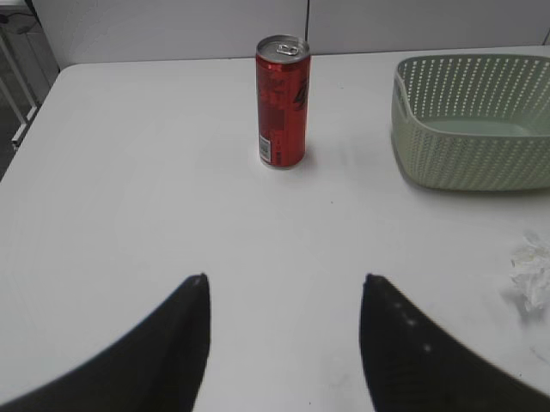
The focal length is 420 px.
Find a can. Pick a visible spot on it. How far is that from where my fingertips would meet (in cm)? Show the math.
Where the fingertips would meet: at (283, 303), depth ≈ 12.0 cm
Can: at (282, 101), depth ≈ 42.8 cm
Forward = object depth − fingertip depth = 42.8 − 12.0 = 30.8 cm
Right of the fingertips ≈ 0.5 cm
Down from the fingertips ≈ -12.3 cm
Total distance = √(forward² + right² + down²) = √(30.8² + 0.5² + (-12.3)²) = 33.2 cm
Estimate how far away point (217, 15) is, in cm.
66.0
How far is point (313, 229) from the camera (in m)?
0.44
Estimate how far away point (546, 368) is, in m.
0.34
